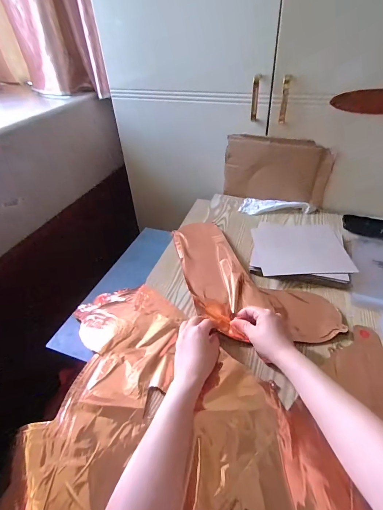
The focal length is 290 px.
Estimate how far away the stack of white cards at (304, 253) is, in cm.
65.4
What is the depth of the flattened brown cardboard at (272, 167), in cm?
77.7
